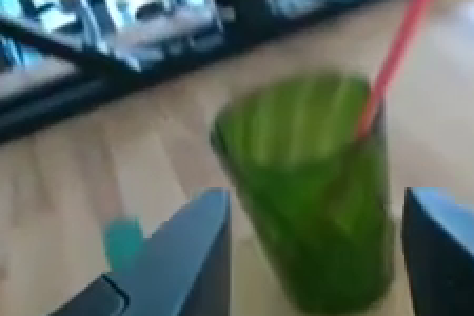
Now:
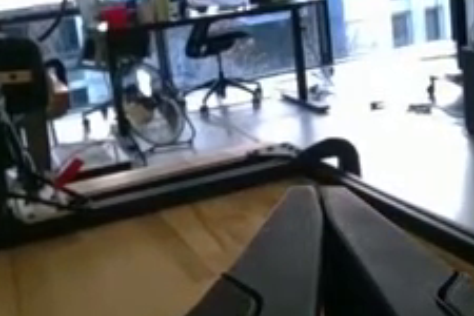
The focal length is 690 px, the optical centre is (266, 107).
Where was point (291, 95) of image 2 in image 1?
out of view
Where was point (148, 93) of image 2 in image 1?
out of view
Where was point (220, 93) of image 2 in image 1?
out of view
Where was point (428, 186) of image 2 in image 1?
out of view
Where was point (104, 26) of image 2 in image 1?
out of view
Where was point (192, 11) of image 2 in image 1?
out of view
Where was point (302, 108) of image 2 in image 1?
out of view
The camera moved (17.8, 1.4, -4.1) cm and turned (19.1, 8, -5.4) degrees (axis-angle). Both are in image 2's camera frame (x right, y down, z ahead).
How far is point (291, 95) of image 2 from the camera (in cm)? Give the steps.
In image 1: out of view, so can't triangulate
Depth by eye ≈ 491.1 cm
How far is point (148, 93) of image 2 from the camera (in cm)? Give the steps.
In image 1: out of view, so can't triangulate
Depth by eye ≈ 447.9 cm
